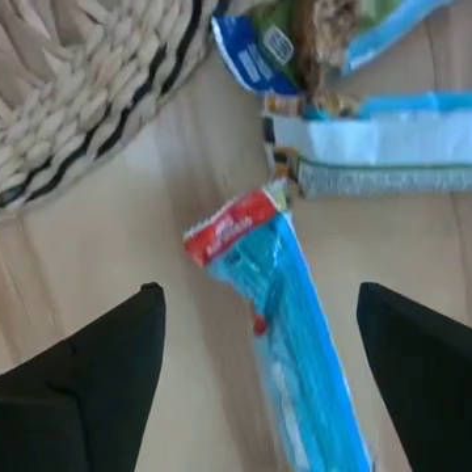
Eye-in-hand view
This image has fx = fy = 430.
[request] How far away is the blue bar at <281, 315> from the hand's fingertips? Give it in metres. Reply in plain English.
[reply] My estimate: 0.031 m.
